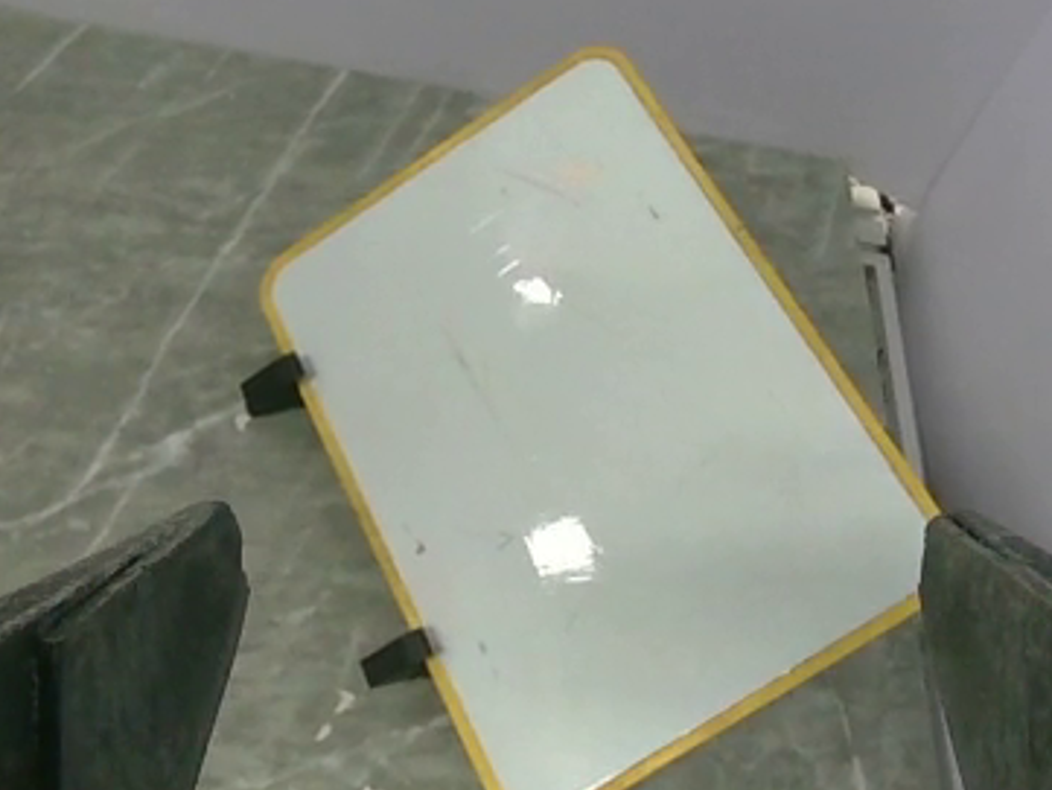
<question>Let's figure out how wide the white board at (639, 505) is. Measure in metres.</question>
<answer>0.208 metres wide.</answer>
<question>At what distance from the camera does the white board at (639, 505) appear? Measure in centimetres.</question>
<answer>Its depth is about 47.5 centimetres.</answer>
